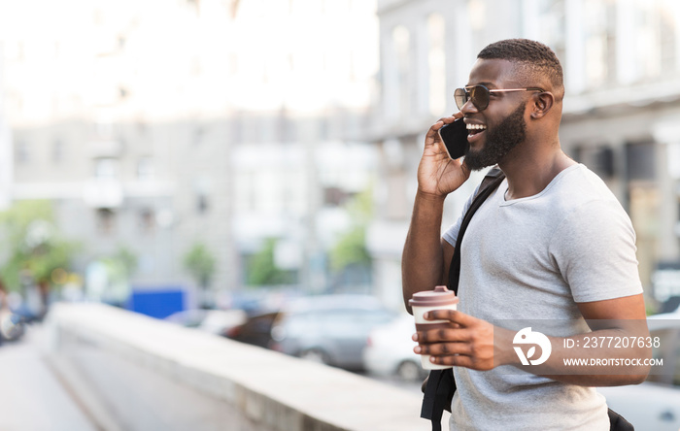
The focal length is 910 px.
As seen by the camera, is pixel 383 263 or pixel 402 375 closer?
pixel 402 375

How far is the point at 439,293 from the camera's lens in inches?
68.6

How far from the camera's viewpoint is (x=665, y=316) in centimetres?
730

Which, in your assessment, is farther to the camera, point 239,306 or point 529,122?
point 239,306

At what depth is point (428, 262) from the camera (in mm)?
2287

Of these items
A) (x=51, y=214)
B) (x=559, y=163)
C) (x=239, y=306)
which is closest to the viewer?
(x=559, y=163)

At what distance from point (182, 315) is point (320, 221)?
87.0 ft

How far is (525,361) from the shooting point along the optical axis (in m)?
1.79

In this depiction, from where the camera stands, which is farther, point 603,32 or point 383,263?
point 383,263

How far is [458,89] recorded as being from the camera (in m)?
2.20

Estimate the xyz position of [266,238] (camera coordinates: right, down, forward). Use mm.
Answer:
(-4615, 1436, 56969)

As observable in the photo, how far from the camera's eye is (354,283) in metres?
57.0

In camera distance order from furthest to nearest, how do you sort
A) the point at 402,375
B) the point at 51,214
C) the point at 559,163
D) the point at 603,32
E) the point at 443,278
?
the point at 51,214 → the point at 603,32 → the point at 402,375 → the point at 443,278 → the point at 559,163

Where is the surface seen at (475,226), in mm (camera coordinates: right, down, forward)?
(311, 26, 2076)

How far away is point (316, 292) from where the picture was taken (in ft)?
178

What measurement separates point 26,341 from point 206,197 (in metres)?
30.2

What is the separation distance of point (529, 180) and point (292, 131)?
57.4 m

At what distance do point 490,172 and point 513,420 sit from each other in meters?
0.67

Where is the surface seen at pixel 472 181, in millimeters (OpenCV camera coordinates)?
(3925, -1021, 26797)

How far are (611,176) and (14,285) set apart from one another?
4272cm

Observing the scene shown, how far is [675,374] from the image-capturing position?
5.80 metres

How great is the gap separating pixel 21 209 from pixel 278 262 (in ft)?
53.6

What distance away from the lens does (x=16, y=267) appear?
55250 mm
